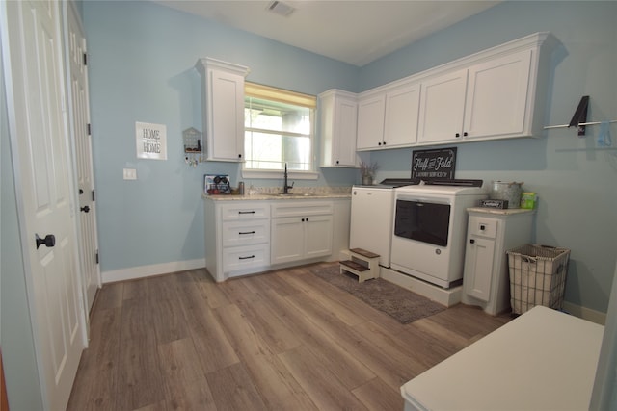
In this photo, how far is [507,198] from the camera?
2.48 meters

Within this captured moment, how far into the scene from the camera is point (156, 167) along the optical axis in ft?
9.75

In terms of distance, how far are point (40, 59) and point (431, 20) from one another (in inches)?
138

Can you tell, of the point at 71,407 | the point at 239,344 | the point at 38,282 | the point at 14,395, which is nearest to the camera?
the point at 14,395

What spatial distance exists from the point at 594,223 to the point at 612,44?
4.59ft

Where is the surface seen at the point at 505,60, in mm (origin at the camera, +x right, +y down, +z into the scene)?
(1756, -1296, 2402)

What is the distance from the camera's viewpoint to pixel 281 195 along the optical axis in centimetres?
336

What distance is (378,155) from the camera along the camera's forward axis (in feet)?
13.5

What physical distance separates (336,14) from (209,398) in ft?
11.8

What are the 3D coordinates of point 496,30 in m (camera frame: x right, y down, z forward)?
(1.91, -1.79, 2.75)

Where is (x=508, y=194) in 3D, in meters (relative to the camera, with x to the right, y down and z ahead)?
(1.84, -0.10, 2.48)

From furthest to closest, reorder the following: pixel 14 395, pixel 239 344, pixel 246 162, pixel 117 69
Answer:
pixel 246 162 → pixel 117 69 → pixel 239 344 → pixel 14 395

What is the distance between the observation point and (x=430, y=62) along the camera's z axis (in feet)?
11.0

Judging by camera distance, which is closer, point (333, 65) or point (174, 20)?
point (174, 20)

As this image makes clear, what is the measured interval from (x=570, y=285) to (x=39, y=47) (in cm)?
393

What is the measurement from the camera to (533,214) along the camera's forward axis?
8.20 ft

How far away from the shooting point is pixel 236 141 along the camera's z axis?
3139 millimetres

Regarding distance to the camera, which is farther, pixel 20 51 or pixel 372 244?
pixel 372 244

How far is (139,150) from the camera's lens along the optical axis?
2867 mm

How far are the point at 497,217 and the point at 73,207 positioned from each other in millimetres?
3124

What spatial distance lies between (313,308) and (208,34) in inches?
128

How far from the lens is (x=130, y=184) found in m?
2.86

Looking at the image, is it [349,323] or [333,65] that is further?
[333,65]
